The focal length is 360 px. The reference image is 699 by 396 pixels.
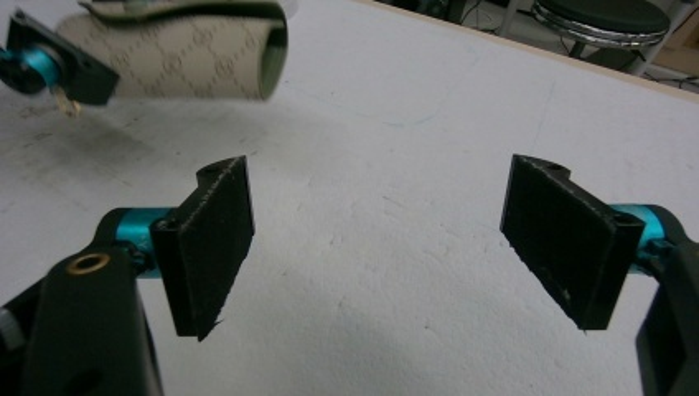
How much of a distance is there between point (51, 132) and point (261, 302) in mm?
178

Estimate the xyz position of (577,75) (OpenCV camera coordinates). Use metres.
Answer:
(0.210, -0.113, 0.327)

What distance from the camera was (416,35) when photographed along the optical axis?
0.36m

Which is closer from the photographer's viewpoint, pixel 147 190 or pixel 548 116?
pixel 147 190

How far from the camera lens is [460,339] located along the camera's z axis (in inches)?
5.85

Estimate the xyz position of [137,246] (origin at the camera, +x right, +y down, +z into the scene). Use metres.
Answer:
(-0.048, 0.011, 0.080)

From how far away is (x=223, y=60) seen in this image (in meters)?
0.17

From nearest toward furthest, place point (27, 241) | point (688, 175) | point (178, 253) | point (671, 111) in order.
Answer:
point (178, 253) → point (27, 241) → point (688, 175) → point (671, 111)

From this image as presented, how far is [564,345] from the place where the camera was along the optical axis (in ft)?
0.49

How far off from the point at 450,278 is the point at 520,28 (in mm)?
2463

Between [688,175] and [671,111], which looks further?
[671,111]

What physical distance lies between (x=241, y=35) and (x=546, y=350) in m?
0.19

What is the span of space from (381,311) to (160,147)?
0.530 ft

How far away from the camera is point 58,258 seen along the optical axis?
159 mm

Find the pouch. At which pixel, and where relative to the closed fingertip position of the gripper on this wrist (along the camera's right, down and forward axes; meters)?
(177, 53), offset (-0.089, -0.074, 0.055)

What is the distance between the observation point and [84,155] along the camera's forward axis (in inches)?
8.09

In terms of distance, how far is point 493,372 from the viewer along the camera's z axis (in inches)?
5.52

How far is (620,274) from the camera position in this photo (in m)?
0.07
